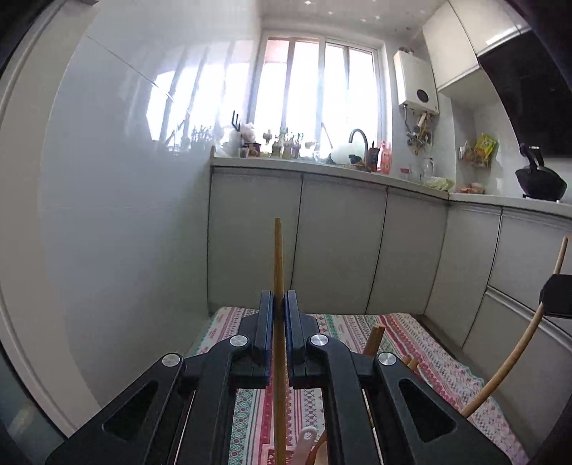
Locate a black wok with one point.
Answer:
(540, 182)

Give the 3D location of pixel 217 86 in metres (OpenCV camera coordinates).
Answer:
(-0.271, -0.678, 0.753)

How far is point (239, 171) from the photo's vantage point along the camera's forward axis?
901 mm

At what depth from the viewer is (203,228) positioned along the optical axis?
0.904 m

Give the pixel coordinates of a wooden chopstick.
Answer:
(278, 258)

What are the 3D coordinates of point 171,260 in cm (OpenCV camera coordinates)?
(-34.5, 6.0, 64.3)

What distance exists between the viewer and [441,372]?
319 mm

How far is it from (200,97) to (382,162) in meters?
1.340

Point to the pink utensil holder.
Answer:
[268,453]

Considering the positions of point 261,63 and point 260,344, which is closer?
point 260,344

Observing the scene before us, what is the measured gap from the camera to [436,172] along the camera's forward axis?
1.301m

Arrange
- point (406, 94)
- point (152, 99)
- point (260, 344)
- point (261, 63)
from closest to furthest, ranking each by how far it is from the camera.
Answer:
1. point (260, 344)
2. point (152, 99)
3. point (406, 94)
4. point (261, 63)

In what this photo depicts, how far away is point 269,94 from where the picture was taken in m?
1.457

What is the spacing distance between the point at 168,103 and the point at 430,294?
1.455 m

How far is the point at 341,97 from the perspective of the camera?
145.7 centimetres

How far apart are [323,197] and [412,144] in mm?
1111

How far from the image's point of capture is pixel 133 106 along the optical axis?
1.065ft

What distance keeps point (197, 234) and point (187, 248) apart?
10.4cm

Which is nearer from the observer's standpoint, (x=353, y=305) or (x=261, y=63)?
(x=353, y=305)

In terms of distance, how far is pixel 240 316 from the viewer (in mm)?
548
